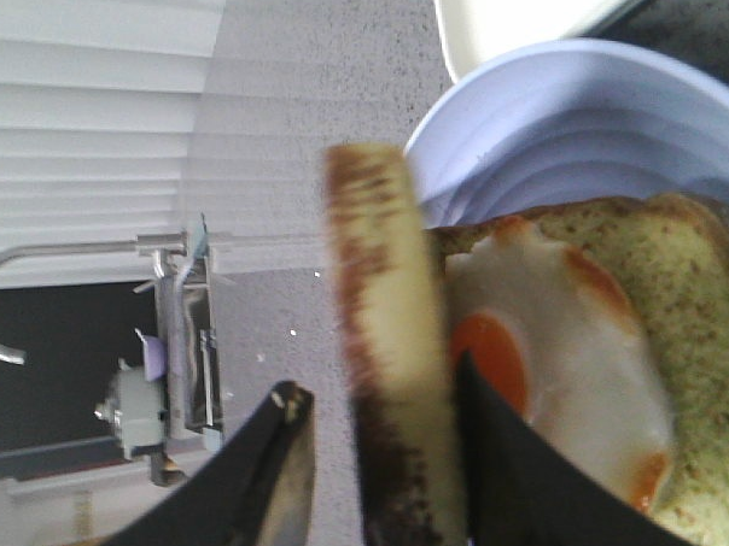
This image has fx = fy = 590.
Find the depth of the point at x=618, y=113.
Close to 16.5 cm.

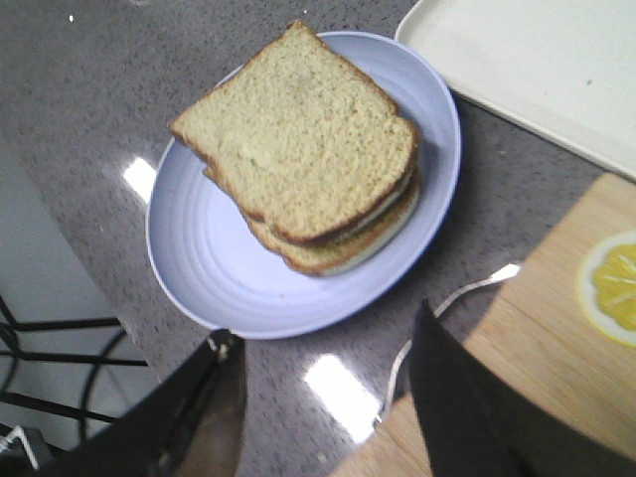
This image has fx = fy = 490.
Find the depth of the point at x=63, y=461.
Close to 6.5 cm.

